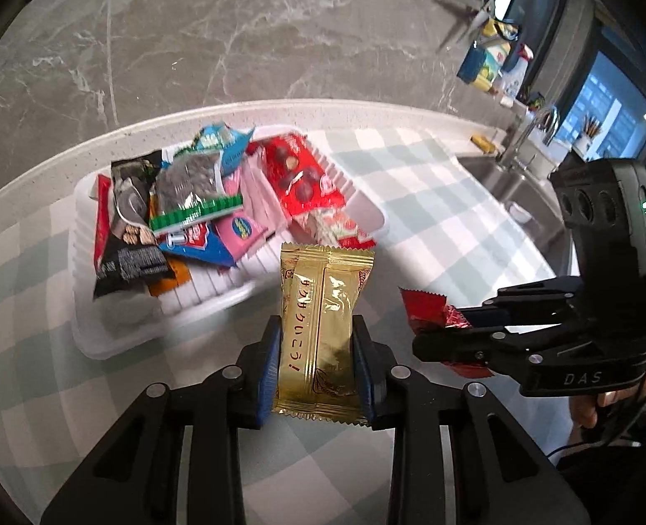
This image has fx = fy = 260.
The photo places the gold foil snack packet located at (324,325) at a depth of 4.4 inches.
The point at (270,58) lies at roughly 8.8 inches from the camera.
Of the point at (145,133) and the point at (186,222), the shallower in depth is the point at (186,222).
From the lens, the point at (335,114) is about 13.1 inches away.
